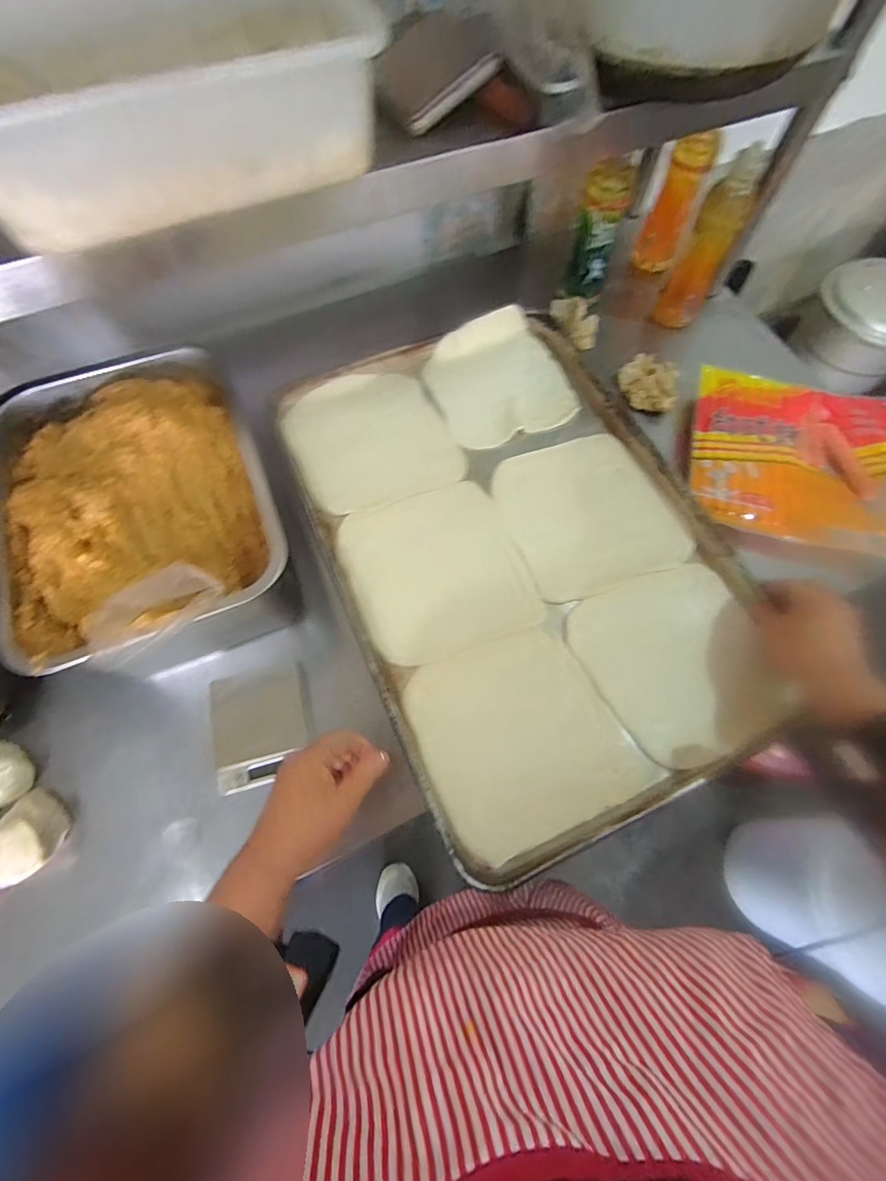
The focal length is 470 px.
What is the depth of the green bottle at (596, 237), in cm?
71.6
